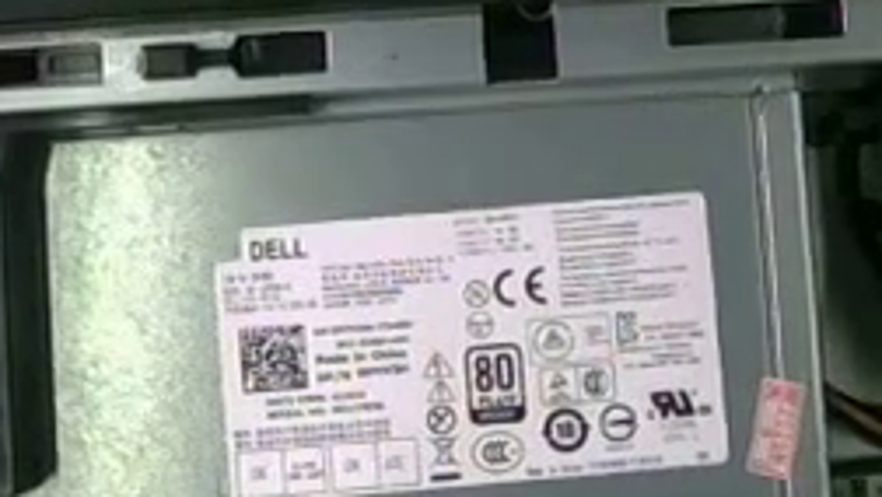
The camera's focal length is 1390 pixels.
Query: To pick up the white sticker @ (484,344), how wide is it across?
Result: about 4.2 cm
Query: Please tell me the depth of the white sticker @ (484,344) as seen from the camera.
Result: about 21.6 cm
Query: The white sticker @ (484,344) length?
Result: about 7.7 cm
